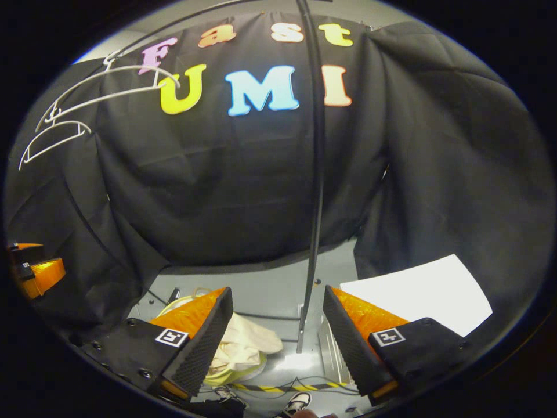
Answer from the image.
Is the surface at x=427, y=164 more than 10 inches from where the picture was taken? (Y/N)
Answer: Y
Tell me how far into the scene the surface at x=329, y=216 sits, measured from the camera. [inches]
Answer: 47.0 inches
Guess how far the surface at x=142, y=107 is from the lens. [inches]
Answer: 27.0 inches
Could you estimate how far the surface at x=293, y=195 is from the camera? [inches]
Answer: 41.6 inches
If I'm looking through this camera, how far away is the surface at x=358, y=209? [inches]
Answer: 46.1 inches
